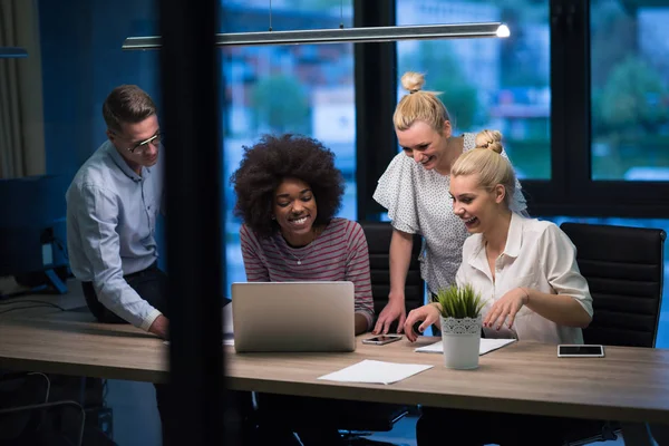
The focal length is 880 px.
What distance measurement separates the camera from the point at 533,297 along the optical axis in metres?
2.10

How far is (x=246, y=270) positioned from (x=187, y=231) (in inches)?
91.2

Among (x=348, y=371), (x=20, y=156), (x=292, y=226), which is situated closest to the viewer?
(x=348, y=371)

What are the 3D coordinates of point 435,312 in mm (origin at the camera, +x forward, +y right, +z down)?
(2209, 252, 225)

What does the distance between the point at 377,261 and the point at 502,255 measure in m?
0.74

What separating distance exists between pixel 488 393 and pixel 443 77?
2515 mm

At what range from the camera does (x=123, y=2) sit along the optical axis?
4430 mm

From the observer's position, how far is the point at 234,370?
2074mm

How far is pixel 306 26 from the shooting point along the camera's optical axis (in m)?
4.31

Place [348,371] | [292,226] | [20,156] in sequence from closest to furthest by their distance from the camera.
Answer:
[348,371] < [292,226] < [20,156]

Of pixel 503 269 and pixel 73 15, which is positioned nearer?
pixel 503 269

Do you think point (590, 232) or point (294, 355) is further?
point (590, 232)

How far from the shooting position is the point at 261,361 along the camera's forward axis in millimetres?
2176

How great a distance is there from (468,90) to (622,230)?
1.62 meters

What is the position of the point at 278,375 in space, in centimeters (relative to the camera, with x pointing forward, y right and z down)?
(203, -13, 35)

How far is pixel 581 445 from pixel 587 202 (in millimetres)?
1688

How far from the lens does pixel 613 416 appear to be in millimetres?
1690

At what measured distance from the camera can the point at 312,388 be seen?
1945 millimetres

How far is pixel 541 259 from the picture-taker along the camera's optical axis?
88.2 inches

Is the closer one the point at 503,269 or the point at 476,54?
the point at 503,269

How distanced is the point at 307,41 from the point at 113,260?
91cm

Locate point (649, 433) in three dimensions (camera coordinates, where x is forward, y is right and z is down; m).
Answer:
(1.92, 0.68, 0.46)

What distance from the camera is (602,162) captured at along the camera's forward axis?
3.86 metres
